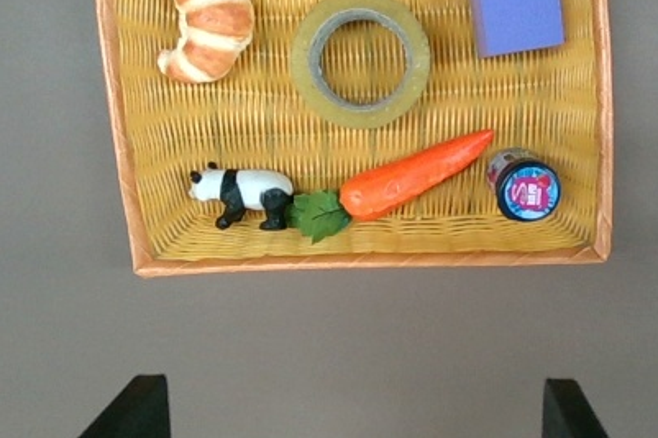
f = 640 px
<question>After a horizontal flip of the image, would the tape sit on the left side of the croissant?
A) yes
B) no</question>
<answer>A</answer>
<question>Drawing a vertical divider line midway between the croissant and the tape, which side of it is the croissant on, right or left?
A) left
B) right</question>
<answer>A</answer>
